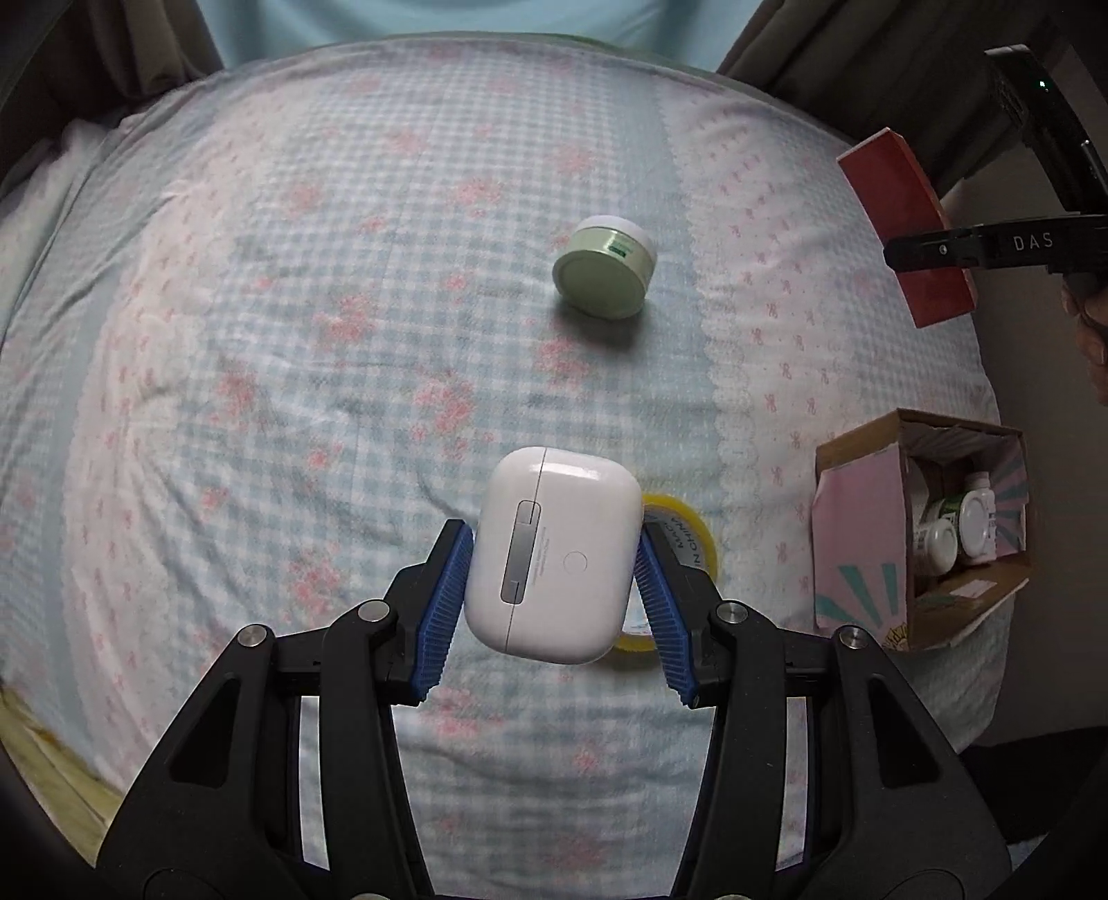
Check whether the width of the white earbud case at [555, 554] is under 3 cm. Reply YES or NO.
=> NO
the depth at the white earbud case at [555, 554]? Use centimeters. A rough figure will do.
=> Around 10 cm
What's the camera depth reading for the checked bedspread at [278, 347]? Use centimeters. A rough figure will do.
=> Around 27 cm
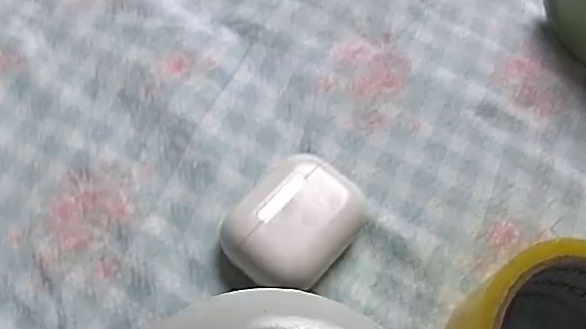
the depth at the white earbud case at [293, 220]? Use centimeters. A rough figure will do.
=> Around 23 cm
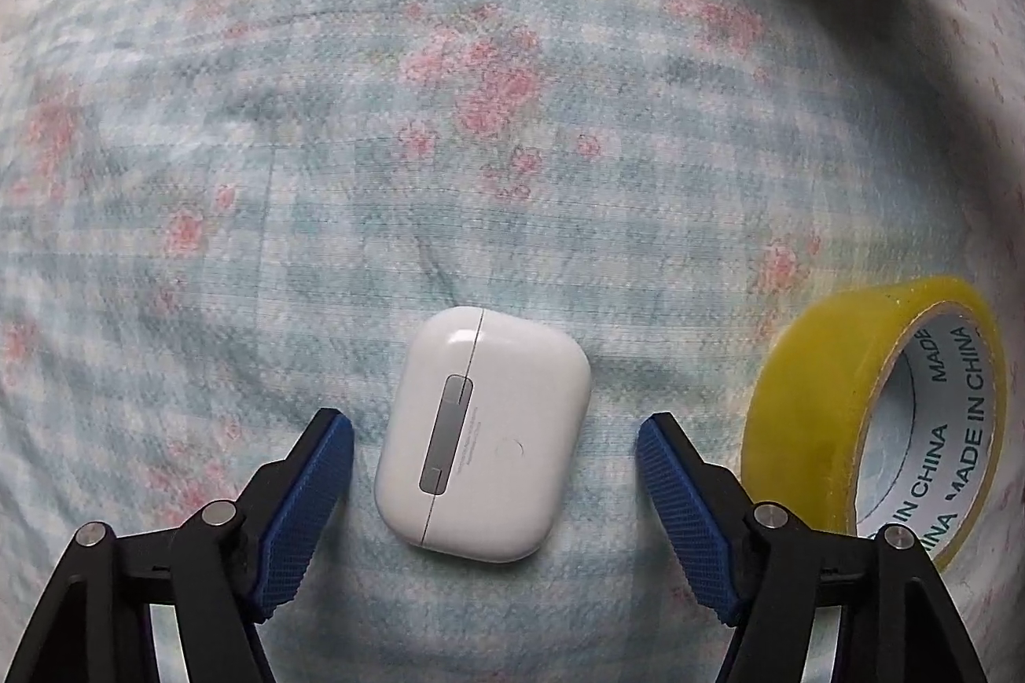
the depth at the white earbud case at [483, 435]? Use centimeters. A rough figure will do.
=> Around 10 cm
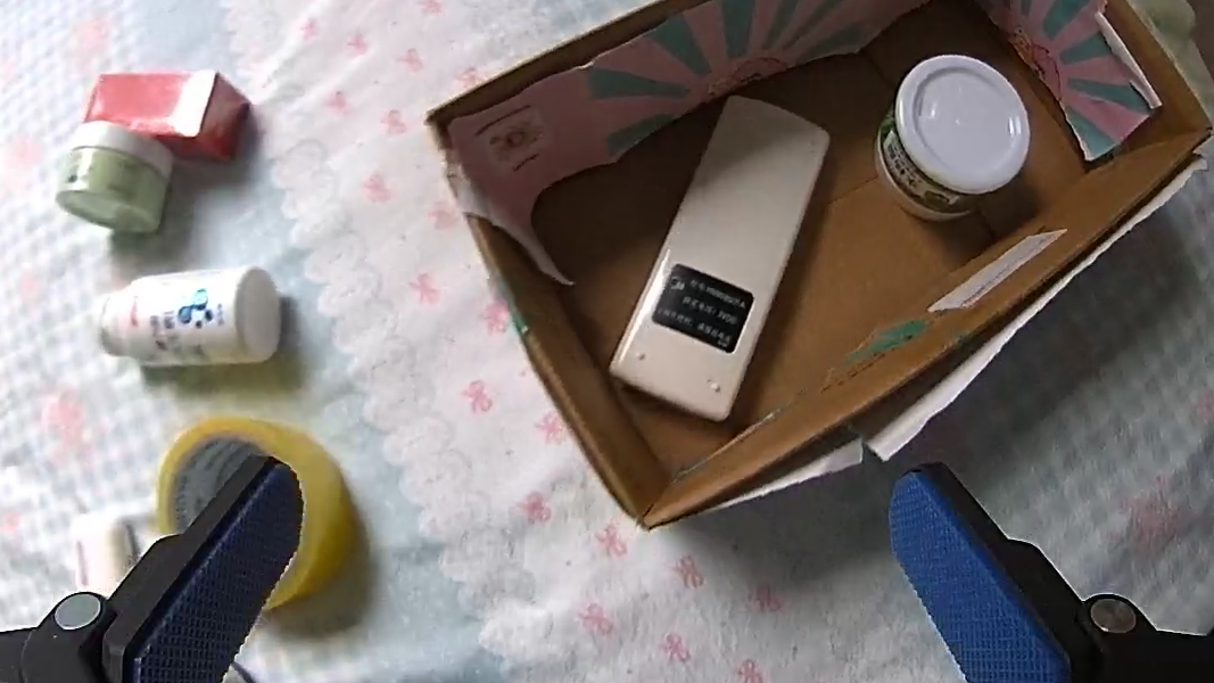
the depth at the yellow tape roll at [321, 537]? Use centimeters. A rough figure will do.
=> Around 28 cm
